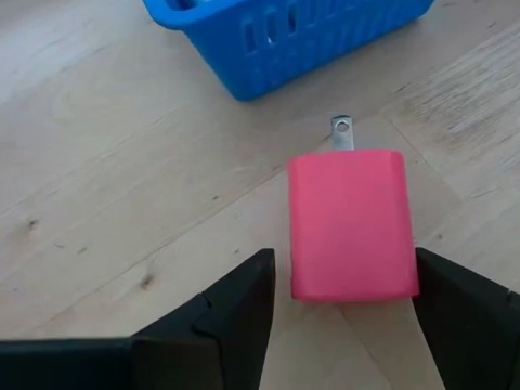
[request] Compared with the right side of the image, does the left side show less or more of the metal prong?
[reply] less
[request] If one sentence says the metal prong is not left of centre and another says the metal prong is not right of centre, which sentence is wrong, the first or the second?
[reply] the second
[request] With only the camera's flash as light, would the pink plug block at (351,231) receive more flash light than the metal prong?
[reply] yes
